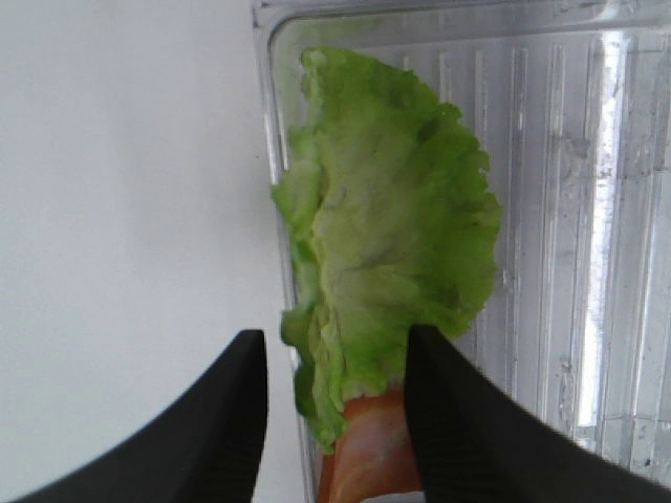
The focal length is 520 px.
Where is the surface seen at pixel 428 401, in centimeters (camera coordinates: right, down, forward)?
(1.8, 3.3, 9.9)

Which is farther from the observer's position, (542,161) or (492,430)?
(542,161)

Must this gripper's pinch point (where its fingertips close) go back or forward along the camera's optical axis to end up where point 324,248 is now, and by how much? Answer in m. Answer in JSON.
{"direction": "forward", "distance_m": 0.044}

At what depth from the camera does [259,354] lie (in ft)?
0.348

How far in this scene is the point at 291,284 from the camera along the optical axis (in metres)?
0.180

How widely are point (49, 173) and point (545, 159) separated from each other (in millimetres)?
160

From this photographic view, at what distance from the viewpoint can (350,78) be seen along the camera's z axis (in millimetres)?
153

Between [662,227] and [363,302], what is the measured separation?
0.102 meters

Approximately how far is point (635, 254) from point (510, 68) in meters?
0.077

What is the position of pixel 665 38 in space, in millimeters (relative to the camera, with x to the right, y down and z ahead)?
(100, -57, 157)

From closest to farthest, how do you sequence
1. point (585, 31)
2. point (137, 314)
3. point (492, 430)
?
point (492, 430) < point (585, 31) < point (137, 314)

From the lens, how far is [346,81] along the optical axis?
0.501 feet

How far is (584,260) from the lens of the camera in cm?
17.6

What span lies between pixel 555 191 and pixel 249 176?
0.100 meters

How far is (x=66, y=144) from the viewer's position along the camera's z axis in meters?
0.166

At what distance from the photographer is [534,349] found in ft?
0.609

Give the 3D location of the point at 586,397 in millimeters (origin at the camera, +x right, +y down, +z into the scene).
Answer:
(92, 62, 191)

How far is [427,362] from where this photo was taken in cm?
9.9

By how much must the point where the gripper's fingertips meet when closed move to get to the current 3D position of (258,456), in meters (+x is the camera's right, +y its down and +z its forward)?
(-0.016, 0.016, -0.013)

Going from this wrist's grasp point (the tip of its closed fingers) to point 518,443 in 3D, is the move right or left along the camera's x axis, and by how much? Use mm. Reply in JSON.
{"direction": "right", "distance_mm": 26}

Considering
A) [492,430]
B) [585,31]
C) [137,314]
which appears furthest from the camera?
[137,314]

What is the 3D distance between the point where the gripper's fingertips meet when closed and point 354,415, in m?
0.076

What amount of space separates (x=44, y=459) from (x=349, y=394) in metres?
0.121

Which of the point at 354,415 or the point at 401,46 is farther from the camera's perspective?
the point at 354,415

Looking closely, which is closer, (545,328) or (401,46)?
(401,46)

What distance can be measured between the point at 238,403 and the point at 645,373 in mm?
163

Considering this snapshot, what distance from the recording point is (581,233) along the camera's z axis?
0.174m
